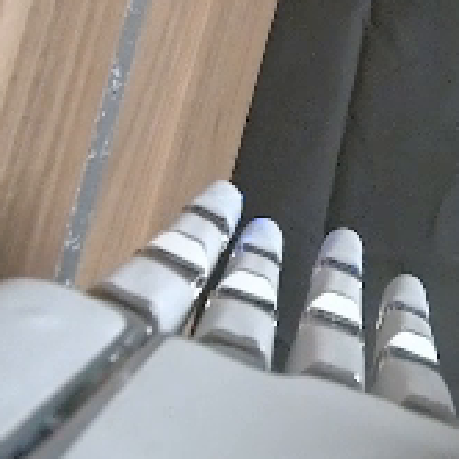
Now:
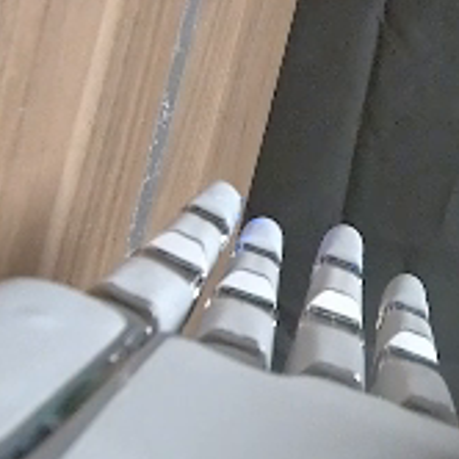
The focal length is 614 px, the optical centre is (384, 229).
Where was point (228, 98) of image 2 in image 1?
[197, 85]
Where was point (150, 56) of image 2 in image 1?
[94, 7]
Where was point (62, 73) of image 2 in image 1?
out of view
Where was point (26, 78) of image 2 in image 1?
out of view
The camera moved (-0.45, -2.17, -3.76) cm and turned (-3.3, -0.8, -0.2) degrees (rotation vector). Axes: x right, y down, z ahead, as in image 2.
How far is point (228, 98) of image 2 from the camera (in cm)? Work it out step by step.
Same point in image 1: (197, 85)
Lens distortion: small, but non-square pixels can throw off triangulation
Depth ~ 40.5 cm
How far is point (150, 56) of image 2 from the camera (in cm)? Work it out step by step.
Same point in image 1: (94, 7)
Lens distortion: small, but non-square pixels can throw off triangulation
Depth ~ 26.5 cm
